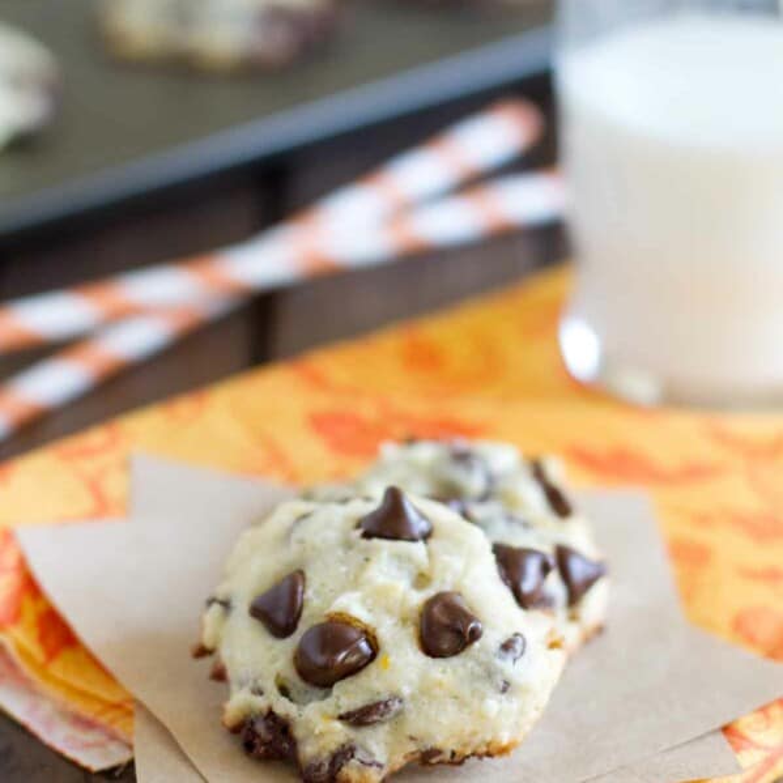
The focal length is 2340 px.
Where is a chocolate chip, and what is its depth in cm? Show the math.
Pixel: (332, 652)
Endpoints: (296, 666), (371, 639)
Apparent size = √((371 - 296)² + (666 - 639)²) = 80 px
Physical size ≈ 1.2 cm
Depth = focal length × physical size / apparent size = 2340 × 1.2 / 80 = 35.1 cm
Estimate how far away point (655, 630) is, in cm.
38.3
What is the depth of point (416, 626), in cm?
34.0
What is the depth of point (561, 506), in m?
0.391
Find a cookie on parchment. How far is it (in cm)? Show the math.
Pixel: (374, 639)
Endpoints: (207, 611), (557, 673)
Apparent size = √((557 - 207)² + (673 - 611)²) = 355 px
Physical size ≈ 5.2 cm
Depth = focal length × physical size / apparent size = 2340 × 5.2 / 355 = 34.3 cm
